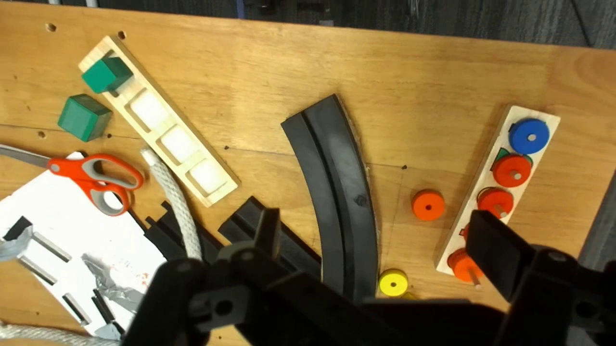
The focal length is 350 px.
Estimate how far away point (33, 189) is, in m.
0.475
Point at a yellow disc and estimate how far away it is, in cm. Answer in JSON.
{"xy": [392, 282], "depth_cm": 46.0}
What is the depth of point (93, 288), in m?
0.517
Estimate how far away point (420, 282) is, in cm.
46.8
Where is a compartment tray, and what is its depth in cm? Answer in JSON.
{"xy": [158, 120], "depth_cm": 42.1}
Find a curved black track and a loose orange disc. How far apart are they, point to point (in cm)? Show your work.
Curved black track: pixel (337, 192), depth ≈ 39.3 cm
Loose orange disc: pixel (428, 205), depth ≈ 42.3 cm
Gap in the image plane ≈ 11.3 cm
Depth gap = 42.3 - 39.3 = 3.0 cm
Total distance = √(gap in the image plane² + depth gap²) = √(11.3² + 3.0²) = 11.7 cm
